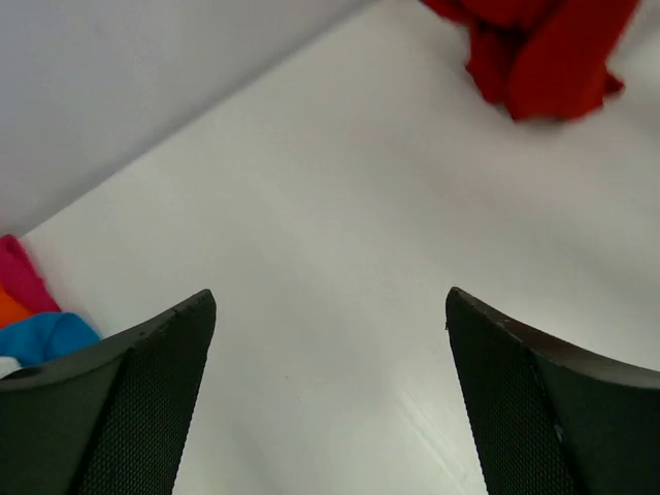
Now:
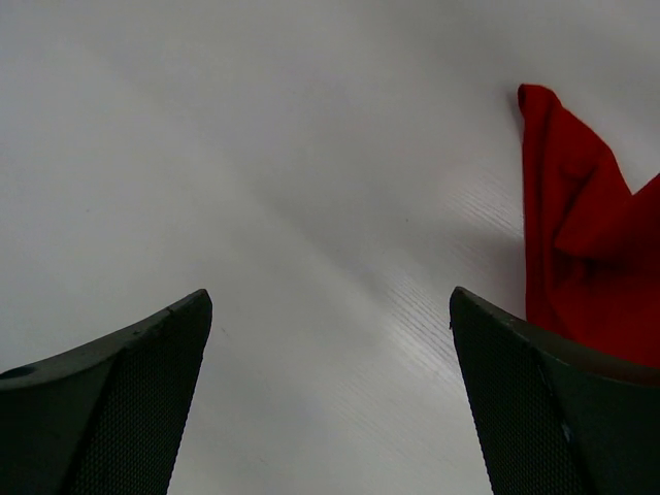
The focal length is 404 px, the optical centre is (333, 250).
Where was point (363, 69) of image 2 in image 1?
[443, 216]
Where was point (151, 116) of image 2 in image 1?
[277, 219]
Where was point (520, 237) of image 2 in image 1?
hidden
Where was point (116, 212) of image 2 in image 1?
[235, 285]
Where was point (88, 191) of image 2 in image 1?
[219, 264]
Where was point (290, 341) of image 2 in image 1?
[349, 417]
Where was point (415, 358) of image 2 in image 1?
[449, 455]
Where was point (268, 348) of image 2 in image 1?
[330, 418]
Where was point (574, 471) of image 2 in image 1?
on the gripper
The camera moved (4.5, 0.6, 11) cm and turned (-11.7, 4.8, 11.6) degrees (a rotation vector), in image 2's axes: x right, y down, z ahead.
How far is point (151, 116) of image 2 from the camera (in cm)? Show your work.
Same point in image 1: (277, 219)
Lens distortion: small
Corrected for the turn = (277, 219) rotated by (11.7, -4.8, -11.6) degrees = (226, 149)
Shift in x = 226 - 151 = 75 px
Pixels from centre = 226 - 333 = -107 px
Depth = (focal length * move right - pixels from centre * move ahead) / shift = (404 * 4.5 - (-107) * 11) / 75 = (1818 - (-1177)) / 75 = 2995 / 75 = 39.9 cm
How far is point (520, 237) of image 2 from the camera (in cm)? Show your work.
Same point in image 1: hidden, so can't triangulate
Depth ≈ 36.4 cm
